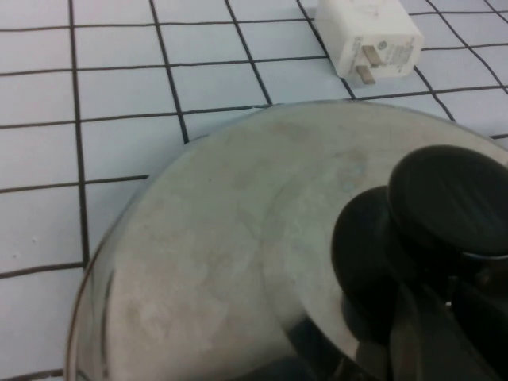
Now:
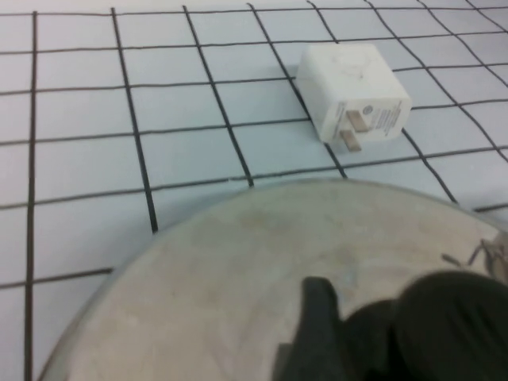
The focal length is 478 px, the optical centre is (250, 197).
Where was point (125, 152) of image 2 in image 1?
[158, 81]
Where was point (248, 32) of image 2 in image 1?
out of view
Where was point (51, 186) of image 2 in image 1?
[95, 107]
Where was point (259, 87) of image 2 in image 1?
[279, 27]
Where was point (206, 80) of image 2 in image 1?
[230, 20]
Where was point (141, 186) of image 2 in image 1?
[174, 111]
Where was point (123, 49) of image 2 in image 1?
out of view
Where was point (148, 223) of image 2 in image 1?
[181, 140]
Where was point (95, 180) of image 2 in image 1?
[133, 104]
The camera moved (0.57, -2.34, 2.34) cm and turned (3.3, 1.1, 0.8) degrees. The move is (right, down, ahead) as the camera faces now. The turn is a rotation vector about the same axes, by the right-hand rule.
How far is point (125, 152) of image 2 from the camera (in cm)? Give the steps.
Match in image 1: (158, 81)
Lens distortion: small
Corrected for the turn = (158, 81) rotated by (-3.3, -1.1, -0.8) degrees = (148, 111)
Shift in y = 111 - 152 = -41 px
Pixels from centre = 111 - 197 = -86 px
Depth = (focal length × move down - pixels from centre × move ahead) / shift = (478 × (-2.34) - (-86) × 2.34) / (-41) = (-1118.52 - (-201.24)) / (-41) = -917.28 / (-41) = 22.4 cm
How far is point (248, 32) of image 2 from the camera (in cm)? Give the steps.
Match in image 1: out of view, so can't triangulate
Estimated depth ≈ 32.3 cm
